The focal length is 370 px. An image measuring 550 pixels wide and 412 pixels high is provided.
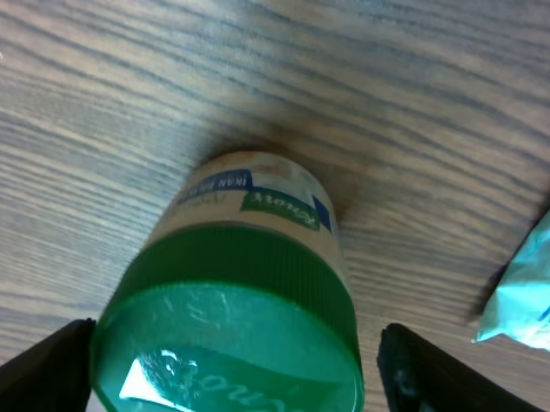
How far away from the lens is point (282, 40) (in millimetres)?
129

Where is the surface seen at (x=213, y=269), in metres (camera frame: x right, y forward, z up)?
(-0.013, 0.079, -0.014)

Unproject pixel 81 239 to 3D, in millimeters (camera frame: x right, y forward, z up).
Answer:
(-92, 170, -16)

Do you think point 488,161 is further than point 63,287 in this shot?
No

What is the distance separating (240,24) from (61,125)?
8.3 centimetres

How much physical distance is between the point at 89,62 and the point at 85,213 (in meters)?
0.067

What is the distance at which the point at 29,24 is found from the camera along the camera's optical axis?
0.128m

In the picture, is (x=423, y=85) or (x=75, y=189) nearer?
(x=423, y=85)

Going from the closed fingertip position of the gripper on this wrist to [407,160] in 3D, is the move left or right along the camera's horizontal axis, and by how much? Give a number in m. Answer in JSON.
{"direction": "right", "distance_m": 0.059}

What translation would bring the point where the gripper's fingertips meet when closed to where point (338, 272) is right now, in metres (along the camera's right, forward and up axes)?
(0.025, 0.004, 0.017)

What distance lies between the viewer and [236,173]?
11.9 cm

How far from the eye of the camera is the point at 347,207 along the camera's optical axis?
0.514 ft

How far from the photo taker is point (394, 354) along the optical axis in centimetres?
8.9

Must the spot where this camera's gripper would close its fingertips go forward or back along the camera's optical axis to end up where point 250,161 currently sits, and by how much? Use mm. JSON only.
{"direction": "forward", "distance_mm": 34}

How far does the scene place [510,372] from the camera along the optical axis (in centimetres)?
19.3

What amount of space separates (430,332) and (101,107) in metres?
0.179

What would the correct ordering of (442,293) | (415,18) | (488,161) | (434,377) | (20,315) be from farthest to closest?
(20,315), (442,293), (488,161), (415,18), (434,377)

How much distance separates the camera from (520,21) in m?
0.125

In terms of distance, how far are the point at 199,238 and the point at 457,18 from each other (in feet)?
0.359

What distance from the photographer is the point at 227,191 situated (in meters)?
0.108

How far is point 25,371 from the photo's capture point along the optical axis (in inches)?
2.48

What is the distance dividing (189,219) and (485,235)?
0.125 m

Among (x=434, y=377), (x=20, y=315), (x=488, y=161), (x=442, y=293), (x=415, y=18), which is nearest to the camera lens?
(x=434, y=377)

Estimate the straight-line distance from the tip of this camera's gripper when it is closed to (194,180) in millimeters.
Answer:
61

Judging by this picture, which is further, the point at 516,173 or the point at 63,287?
the point at 63,287

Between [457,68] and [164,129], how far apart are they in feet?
0.354

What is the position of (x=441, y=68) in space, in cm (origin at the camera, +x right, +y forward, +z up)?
(5.7, 13.2, 4.7)
